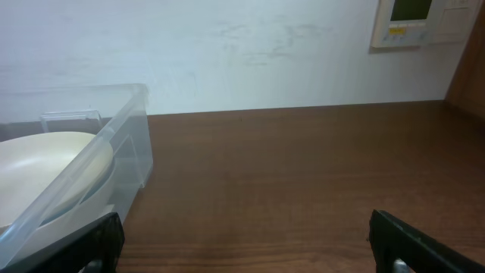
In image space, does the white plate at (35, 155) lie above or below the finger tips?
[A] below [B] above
B
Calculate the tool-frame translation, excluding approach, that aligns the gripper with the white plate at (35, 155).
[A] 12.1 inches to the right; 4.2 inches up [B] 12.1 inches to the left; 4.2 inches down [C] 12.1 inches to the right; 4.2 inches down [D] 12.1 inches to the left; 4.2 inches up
B
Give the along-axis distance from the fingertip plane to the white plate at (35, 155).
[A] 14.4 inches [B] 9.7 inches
B
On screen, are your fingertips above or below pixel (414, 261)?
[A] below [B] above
B
